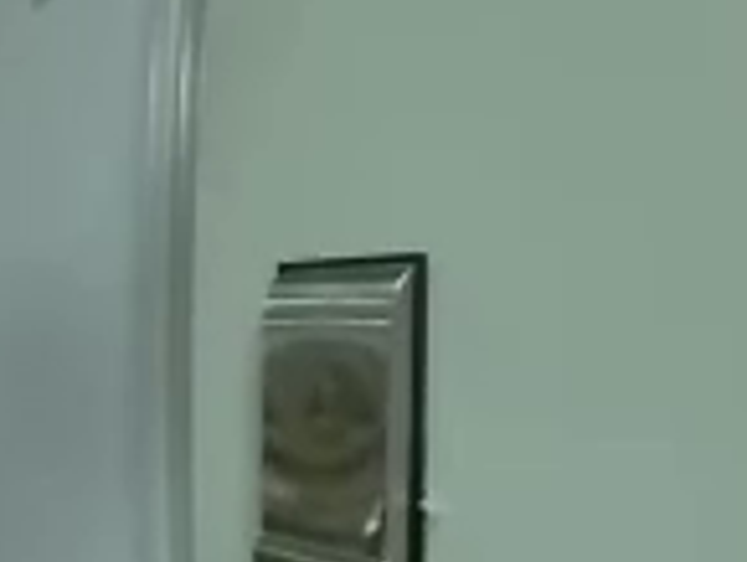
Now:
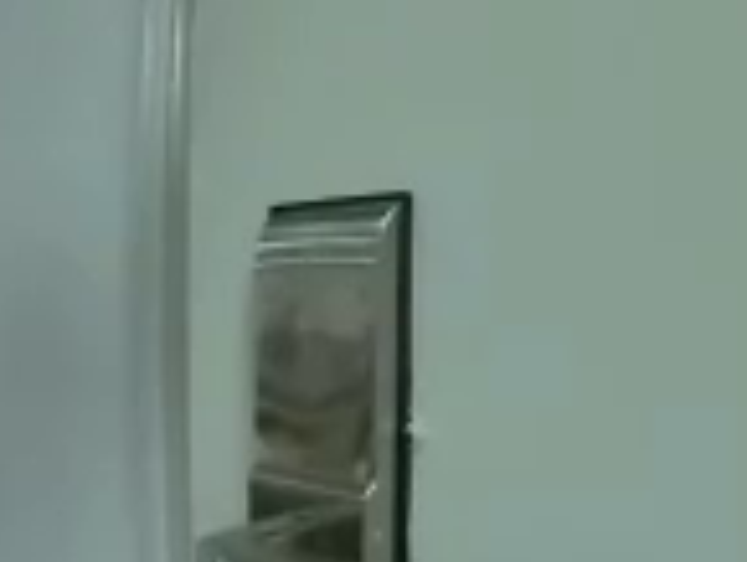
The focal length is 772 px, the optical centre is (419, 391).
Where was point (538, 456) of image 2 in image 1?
[562, 539]
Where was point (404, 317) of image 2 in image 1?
[418, 384]
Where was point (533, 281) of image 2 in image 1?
[557, 350]
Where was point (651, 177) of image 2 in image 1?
[687, 242]
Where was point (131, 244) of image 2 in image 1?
[136, 291]
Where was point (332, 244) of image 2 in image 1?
[343, 305]
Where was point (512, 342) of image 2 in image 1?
[535, 416]
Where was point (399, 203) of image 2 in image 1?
[413, 266]
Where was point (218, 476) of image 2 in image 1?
[222, 544]
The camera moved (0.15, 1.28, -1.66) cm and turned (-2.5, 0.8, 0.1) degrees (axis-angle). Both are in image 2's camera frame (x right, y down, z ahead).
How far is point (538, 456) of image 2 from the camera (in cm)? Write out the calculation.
Match in image 1: (562, 539)
Lens distortion: small
Corrected for the turn = (562, 539) rotated by (2.5, -0.8, -0.1) degrees = (550, 504)
Shift in y = 504 - 456 = 48 px
Pixels from centre = 504 - 391 = 113 px
Depth = (focal length * move down - pixels from centre * move ahead) / shift = (772 * 1.28 - 113 * (-1.66)) / 48 = (988.16 - (-187.58)) / 48 = 1175.74 / 48 = 24.5 cm
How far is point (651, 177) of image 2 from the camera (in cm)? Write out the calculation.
Match in image 1: (687, 242)
Lens distortion: too large to triangulate
Estimated depth ≈ 21.1 cm
